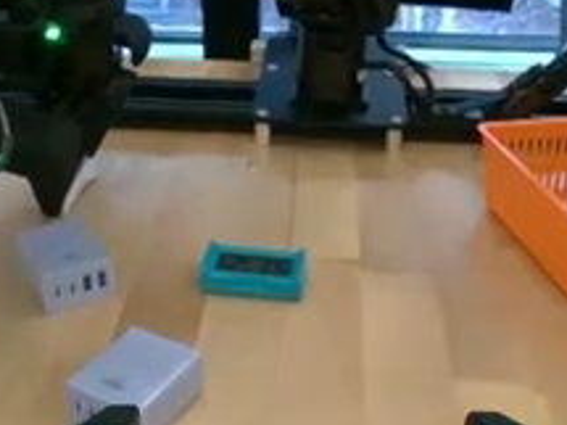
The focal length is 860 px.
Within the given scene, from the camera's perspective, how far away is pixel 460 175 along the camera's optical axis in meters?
0.67

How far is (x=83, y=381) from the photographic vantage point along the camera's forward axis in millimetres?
402

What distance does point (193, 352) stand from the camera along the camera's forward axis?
423 millimetres

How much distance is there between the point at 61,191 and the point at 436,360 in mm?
265

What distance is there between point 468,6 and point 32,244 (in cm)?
68.1

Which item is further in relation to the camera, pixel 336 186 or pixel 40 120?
pixel 336 186

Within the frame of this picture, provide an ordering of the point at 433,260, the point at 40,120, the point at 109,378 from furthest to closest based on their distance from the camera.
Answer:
the point at 433,260, the point at 40,120, the point at 109,378

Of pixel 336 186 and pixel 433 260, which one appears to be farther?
pixel 336 186

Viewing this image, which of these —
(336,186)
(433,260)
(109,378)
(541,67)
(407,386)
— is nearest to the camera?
(109,378)

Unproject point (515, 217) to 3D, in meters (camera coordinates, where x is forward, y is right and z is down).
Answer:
(0.584, 0.153, 0.005)

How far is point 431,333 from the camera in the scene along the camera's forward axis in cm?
49.1

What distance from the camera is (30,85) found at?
527 mm

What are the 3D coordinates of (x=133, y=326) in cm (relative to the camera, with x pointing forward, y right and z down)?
(48.6, -8.7, 6.6)

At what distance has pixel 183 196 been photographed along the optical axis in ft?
2.06

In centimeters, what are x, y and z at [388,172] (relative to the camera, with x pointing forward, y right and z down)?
(67.5, 8.0, -2.9)

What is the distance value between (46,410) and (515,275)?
303 millimetres

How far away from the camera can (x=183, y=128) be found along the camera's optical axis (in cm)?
73.3

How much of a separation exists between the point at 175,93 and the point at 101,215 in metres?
0.20

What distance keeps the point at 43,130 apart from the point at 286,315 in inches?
7.00

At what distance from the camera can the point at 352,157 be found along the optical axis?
0.70 meters

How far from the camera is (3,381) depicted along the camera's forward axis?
438 millimetres

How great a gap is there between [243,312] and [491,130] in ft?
0.76
